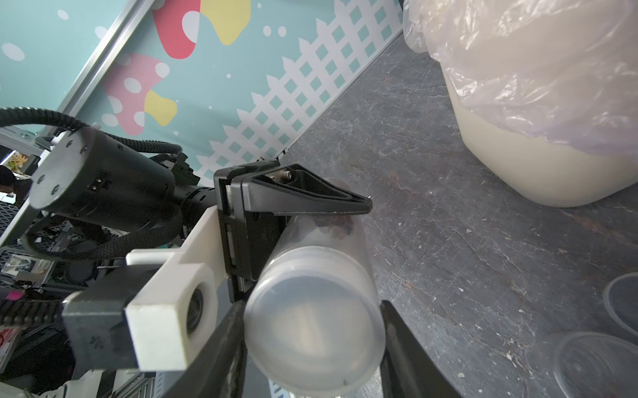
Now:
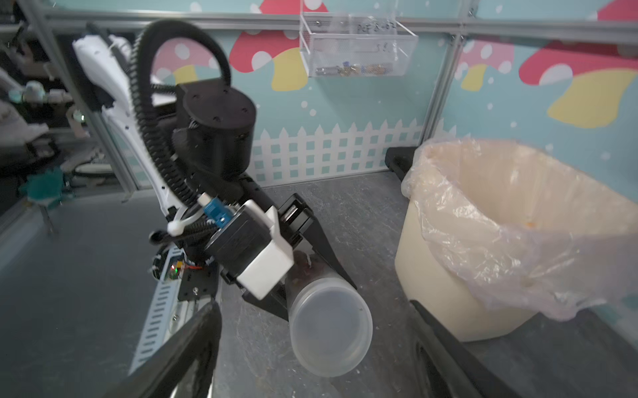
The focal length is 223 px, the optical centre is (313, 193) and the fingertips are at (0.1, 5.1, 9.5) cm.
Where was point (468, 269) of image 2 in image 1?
[567, 120]
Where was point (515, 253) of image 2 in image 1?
out of view
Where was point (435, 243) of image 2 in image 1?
[487, 105]
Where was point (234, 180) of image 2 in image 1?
[173, 211]
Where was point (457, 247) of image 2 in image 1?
[529, 93]
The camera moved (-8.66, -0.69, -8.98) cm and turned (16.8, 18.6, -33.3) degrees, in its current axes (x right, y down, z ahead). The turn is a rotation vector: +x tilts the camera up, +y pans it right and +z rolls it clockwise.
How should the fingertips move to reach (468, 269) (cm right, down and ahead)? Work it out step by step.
In image 1: (567, 120)
Lens distortion: small
With the camera's turn undone = (567, 120) rotated by (-16.8, -18.6, 33.3) degrees = (432, 294)
Shift in x = 432 - 468 = -36 px
Pixels from centre = 432 - 313 = 119 px
Depth = (focal length * move right - pixels from centre * move ahead) / shift = (223 * (-8.66) - 119 * (-8.98)) / (-36) = (-1931.18 - (-1068.62)) / (-36) = -862.56 / (-36) = 24.0 cm
Right of the camera ~ 16.7 cm
Down from the camera ~ 7.6 cm
Offset = (right, down, depth) - fingertips = (16.7, 7.6, 24.0) - (0.1, 5.1, 9.5) = (16.6, 2.5, 14.5) cm
Between the fingers? no
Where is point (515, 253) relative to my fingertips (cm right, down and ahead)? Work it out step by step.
In image 1: out of view, so can't triangulate
Depth by eye ~ 21.2 cm
Right of the camera ~ 19.2 cm
Down from the camera ~ 5.4 cm
Offset = (right, down, depth) - fingertips = (19.2, 5.4, 21.2) - (0.1, 5.1, 9.5) = (19.1, 0.3, 11.7) cm
Between the fingers? no
